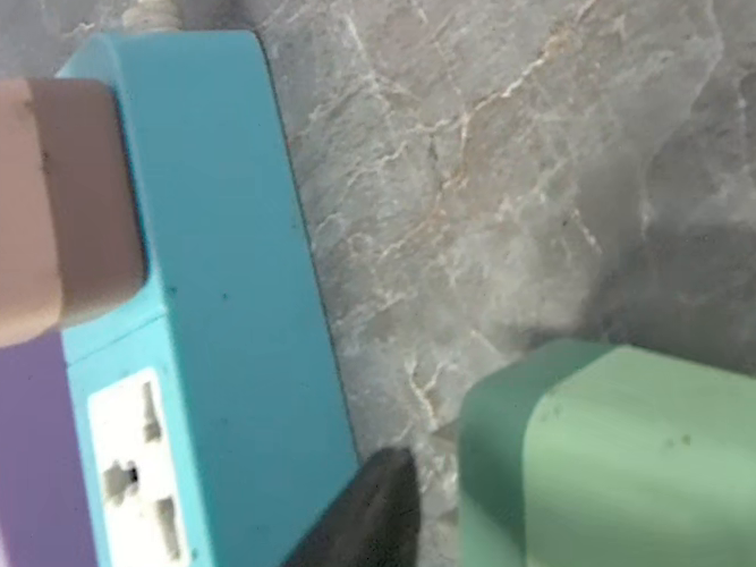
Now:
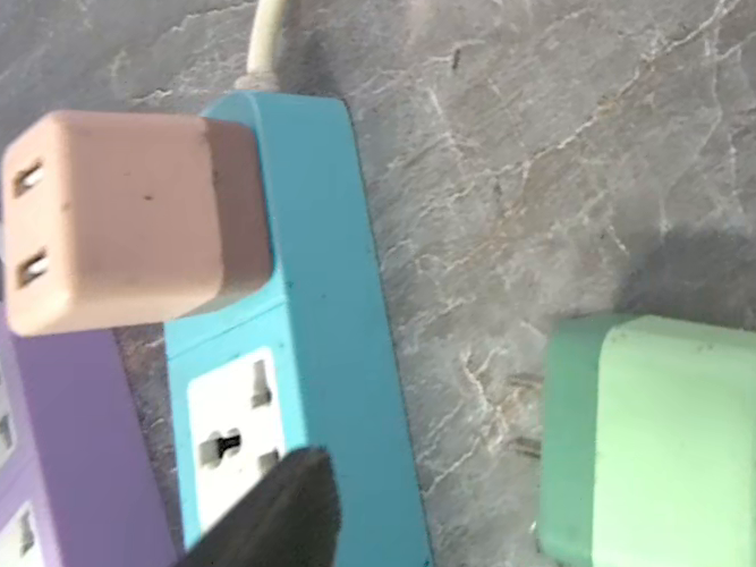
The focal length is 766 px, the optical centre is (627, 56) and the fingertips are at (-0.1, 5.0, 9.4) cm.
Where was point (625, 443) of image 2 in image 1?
out of view
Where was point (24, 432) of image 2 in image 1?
out of view
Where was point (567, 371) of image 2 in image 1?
[482, 455]
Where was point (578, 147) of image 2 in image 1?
[527, 96]
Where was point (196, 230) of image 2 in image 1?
[16, 237]
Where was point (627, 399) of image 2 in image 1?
[561, 512]
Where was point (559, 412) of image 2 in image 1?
[474, 513]
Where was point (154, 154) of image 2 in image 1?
out of view
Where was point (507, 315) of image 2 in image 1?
[454, 320]
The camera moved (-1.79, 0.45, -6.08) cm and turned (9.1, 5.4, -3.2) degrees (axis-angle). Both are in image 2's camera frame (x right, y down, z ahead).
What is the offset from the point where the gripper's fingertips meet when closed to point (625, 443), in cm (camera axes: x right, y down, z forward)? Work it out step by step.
Same point in image 1: out of view, so can't triangulate
Depth by eye ≈ 13.9 cm
Right of the camera ≈ -0.1 cm
Down from the camera ≈ 6.6 cm
Offset = (right, down, depth) − fingertips = (-0.1, 6.6, 13.9) − (-0.1, 5.0, 9.4) = (0.0, 1.6, 4.5) cm
Between the fingers? no
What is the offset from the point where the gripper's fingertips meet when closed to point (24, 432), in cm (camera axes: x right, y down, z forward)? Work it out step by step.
Same point in image 1: out of view, so can't triangulate
Depth by eye ≈ 23.1 cm
Right of the camera ≈ -18.3 cm
Down from the camera ≈ 10.7 cm
Offset = (right, down, depth) − fingertips = (-18.3, 10.7, 23.1) − (-0.1, 5.0, 9.4) = (-18.2, 5.7, 13.7) cm
Between the fingers? no
